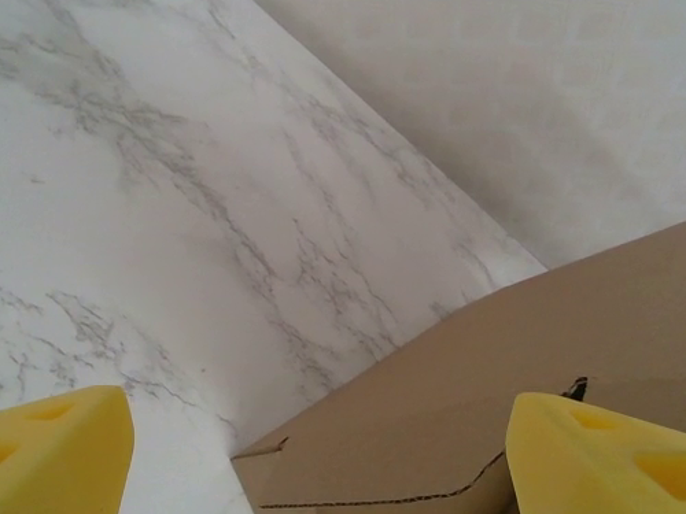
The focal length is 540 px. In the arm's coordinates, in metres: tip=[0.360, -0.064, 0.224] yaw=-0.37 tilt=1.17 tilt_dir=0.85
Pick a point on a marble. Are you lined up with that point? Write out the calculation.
Marble: at (136, 198)
Where the gripper would land if lowered vertically: (25, 497)
Offset right in the picture ≈ 0.018 m
Offset up in the picture ≈ 0.172 m
Picture right, in the arm's axes = (cos(yaw), sin(yaw)) = (cos(-0.37), sin(-0.37)) = (0.932, -0.362)
Picture up, in the arm's axes = (-sin(yaw), cos(yaw)) = (0.362, 0.932)
Move = offset right · picture right + offset up · picture up = 0.018 · (0.932, -0.362) + 0.172 · (0.362, 0.932) = (0.079, 0.154) m
Goal = tip + move = (0.360, -0.064) + (0.079, 0.154) = (0.439, 0.090) m
Length of the move = √(0.079² + 0.154²) = 0.173 m
Lined up (within 0.02 m)? 0.173 ≥ 0.02, so no
